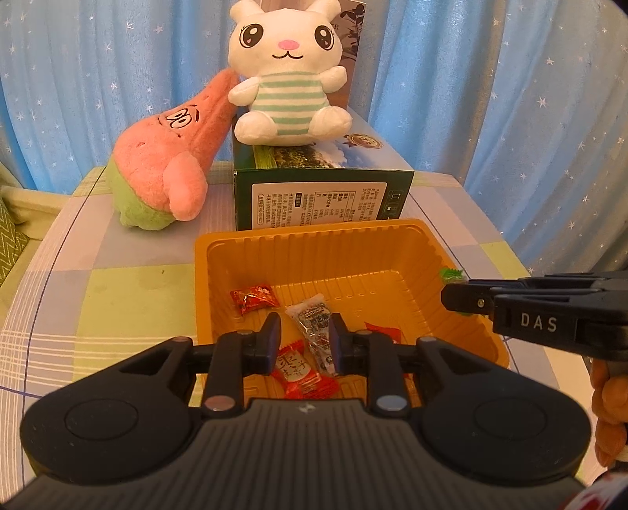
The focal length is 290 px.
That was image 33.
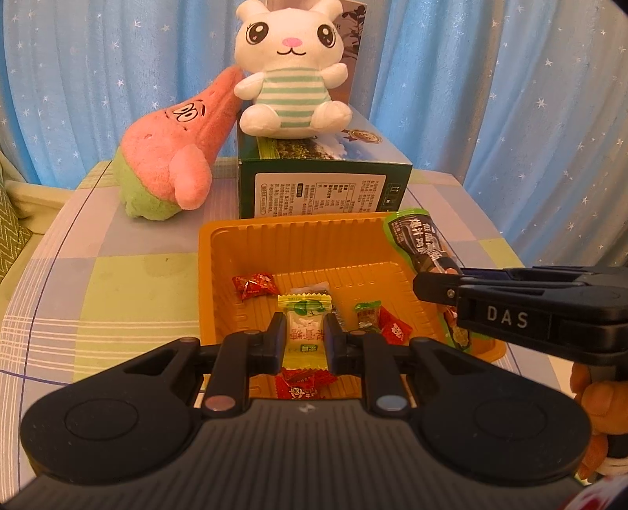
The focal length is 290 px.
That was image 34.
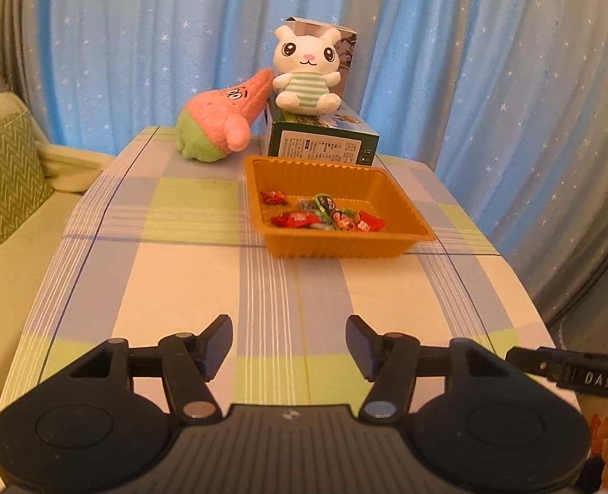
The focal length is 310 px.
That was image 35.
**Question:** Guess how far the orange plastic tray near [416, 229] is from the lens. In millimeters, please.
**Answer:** Approximately 474 mm.

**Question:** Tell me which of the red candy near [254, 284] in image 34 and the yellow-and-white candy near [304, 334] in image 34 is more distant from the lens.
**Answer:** The red candy is the farther one.

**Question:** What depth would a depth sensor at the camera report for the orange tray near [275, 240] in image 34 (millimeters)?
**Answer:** The orange tray near [275, 240] in image 34 sits about 322 mm away.

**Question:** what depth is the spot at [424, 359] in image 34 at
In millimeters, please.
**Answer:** Somewhere near 80 mm.

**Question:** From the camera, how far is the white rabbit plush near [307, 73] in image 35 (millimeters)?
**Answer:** It's about 493 mm away.

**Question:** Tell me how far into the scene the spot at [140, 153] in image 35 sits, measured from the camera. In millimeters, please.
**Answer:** Looks like 584 mm.

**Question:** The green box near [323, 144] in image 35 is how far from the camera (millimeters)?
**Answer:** Looks like 547 mm.

